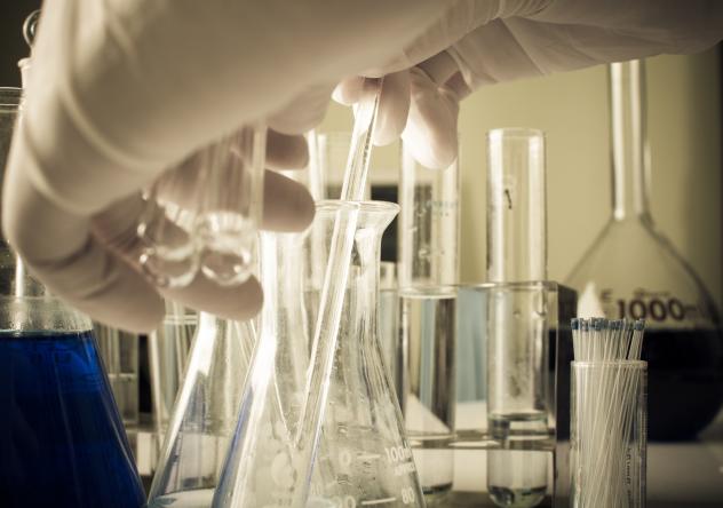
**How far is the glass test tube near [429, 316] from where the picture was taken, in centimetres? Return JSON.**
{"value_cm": 58.0}

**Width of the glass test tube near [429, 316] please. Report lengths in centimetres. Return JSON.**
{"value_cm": 2.3}

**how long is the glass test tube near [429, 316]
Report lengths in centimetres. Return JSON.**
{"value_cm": 15.0}

